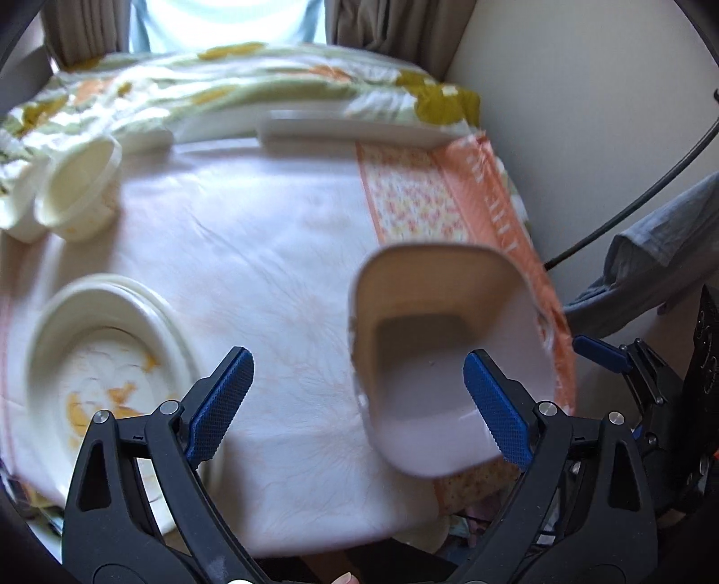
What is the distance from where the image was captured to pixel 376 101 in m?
0.618

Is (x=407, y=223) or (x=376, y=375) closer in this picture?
(x=376, y=375)

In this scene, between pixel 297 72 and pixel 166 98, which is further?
pixel 297 72

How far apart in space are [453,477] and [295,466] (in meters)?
0.120

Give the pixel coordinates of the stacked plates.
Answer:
[99, 369]

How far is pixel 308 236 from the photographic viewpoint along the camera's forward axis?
9.36 inches

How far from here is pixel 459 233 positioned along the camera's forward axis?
279mm

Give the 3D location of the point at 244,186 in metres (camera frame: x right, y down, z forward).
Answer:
(-0.112, -0.087, 0.244)

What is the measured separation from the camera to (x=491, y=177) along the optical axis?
10.98 inches

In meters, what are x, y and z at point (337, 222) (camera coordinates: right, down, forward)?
(-0.020, -0.050, 0.252)

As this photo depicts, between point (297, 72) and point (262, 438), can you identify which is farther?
point (297, 72)

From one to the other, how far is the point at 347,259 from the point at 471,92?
74.5 centimetres

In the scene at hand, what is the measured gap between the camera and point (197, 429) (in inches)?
2.47

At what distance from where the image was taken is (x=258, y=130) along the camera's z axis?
10.23 inches

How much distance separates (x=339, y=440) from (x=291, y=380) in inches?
2.17

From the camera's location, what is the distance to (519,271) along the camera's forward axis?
0.619 feet

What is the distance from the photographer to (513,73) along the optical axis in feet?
2.186

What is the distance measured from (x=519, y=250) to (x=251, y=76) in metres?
0.861
